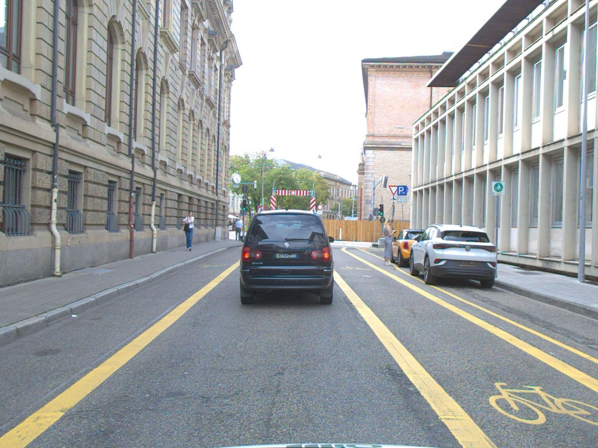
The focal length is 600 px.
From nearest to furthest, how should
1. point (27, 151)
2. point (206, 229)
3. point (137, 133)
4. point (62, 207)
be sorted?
point (27, 151) < point (62, 207) < point (137, 133) < point (206, 229)

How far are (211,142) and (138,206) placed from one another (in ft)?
65.5

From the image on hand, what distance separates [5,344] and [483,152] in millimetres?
24844

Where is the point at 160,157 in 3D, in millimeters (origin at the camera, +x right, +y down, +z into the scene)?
(-6137, -2808, 26869)

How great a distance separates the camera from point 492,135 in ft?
87.9

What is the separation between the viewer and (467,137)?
101 ft

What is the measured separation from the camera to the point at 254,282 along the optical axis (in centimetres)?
1052

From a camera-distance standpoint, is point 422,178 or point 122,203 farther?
point 422,178

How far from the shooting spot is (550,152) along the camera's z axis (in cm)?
2069

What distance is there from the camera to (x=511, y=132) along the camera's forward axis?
24.8 meters

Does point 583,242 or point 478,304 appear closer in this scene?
point 478,304

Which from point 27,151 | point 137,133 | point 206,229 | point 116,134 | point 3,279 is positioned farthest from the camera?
point 206,229

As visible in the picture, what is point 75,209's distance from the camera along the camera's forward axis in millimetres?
16495

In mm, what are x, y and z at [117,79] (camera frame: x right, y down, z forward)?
(-6199, -4703, 20635)

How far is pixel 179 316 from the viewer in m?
9.99

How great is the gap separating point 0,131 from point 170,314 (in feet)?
16.6

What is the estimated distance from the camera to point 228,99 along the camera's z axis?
2044 inches

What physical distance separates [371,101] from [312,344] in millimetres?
58739

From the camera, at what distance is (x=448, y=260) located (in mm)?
15935

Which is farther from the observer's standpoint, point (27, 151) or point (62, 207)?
point (62, 207)

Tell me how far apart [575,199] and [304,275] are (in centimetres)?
1211

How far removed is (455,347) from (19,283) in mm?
9232

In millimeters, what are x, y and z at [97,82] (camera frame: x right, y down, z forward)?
(-5930, -3970, 17757)
